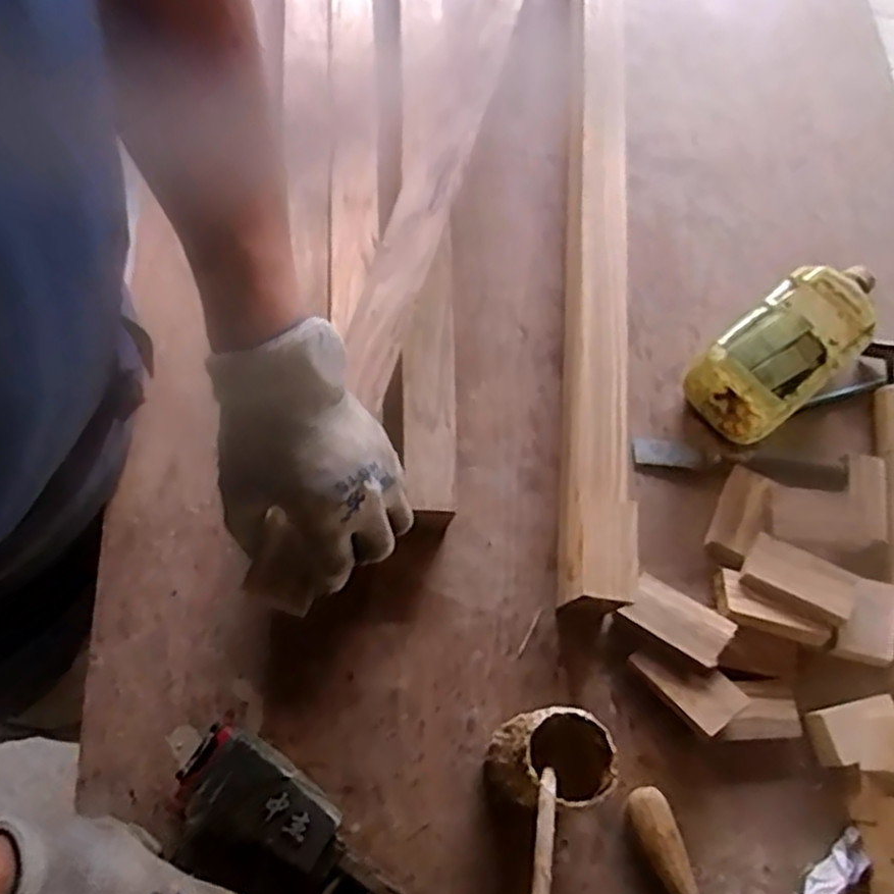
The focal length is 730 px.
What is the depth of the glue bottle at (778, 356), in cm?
66.1
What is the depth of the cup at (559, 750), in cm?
51.9
